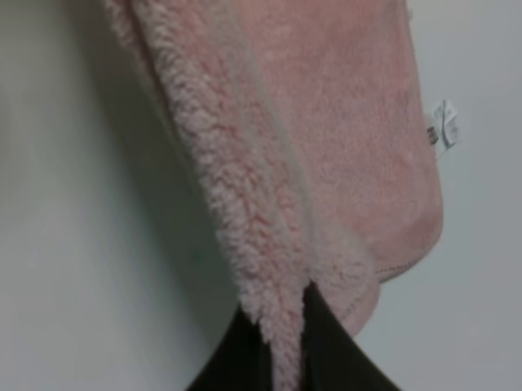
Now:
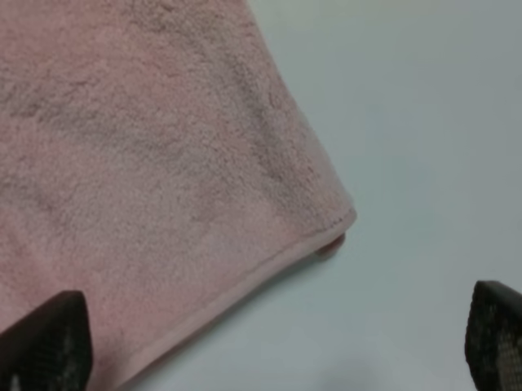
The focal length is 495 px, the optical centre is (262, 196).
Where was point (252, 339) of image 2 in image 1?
[437, 273]
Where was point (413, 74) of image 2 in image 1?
out of view
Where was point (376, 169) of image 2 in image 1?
out of view
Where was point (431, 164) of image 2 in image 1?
out of view
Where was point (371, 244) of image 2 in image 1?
out of view
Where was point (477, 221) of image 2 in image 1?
out of view
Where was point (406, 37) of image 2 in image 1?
out of view
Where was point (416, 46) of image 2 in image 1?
out of view
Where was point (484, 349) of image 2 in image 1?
on the gripper
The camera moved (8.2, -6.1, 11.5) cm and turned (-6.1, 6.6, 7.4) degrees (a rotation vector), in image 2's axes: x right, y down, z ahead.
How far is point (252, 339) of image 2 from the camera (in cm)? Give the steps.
Match in image 1: (437, 273)
Lens distortion: small
Without the rotation = (437, 273) rotated by (6.1, -6.6, -7.4) degrees = (379, 200)
Shift in y = 200 - 339 = -139 px
Pixels from centre = 200 - 196 = 4 px
Depth = (focal length · move down - pixels from centre · move ahead) / shift = (495 · (-6.1) - 4 · 11.5) / (-139) = (-3019.5 - 46) / (-139) = -3065.5 / (-139) = 22.1 cm
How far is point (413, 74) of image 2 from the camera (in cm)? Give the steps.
Match in image 1: out of view, so can't triangulate
Depth by eye ≈ 23.2 cm
